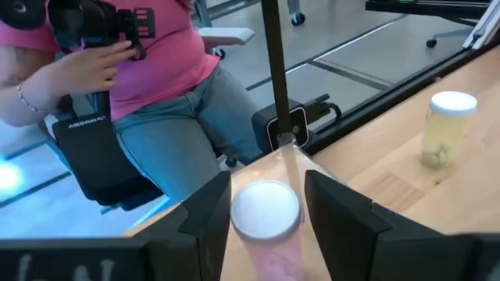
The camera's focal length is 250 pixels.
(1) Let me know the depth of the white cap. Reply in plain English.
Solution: The distance between the lens and the white cap is 9.8 cm.
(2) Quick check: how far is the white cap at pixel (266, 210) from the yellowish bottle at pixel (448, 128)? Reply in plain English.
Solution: The actual distance between the white cap and the yellowish bottle is close to 17.4 cm.
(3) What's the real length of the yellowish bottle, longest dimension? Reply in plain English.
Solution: A ruler laid along the yellowish bottle would read about 6.6 cm.
